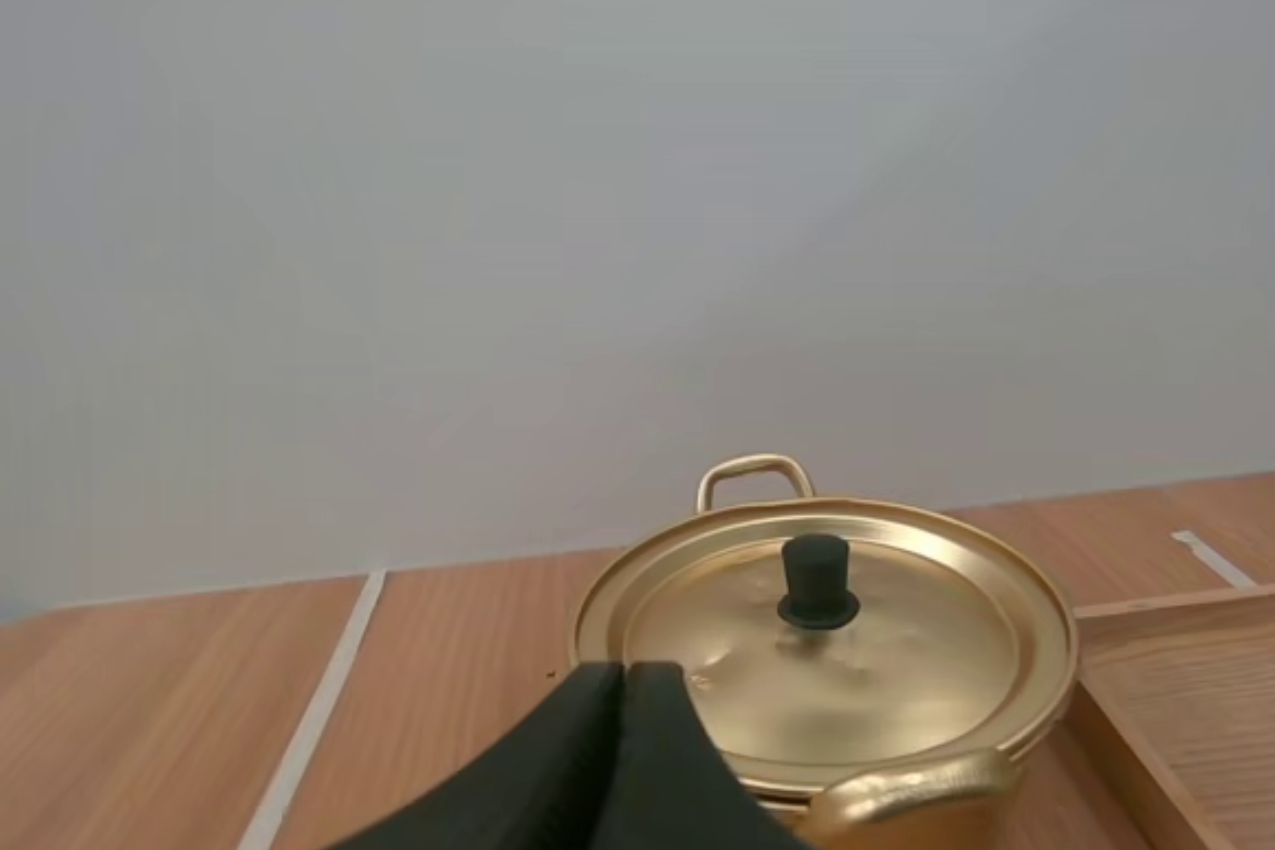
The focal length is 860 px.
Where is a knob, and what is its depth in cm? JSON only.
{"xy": [815, 584], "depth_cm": 28.0}
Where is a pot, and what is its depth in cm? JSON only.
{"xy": [881, 807], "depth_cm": 19.7}
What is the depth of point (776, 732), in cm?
24.7
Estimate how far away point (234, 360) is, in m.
0.430
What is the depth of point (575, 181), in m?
0.412
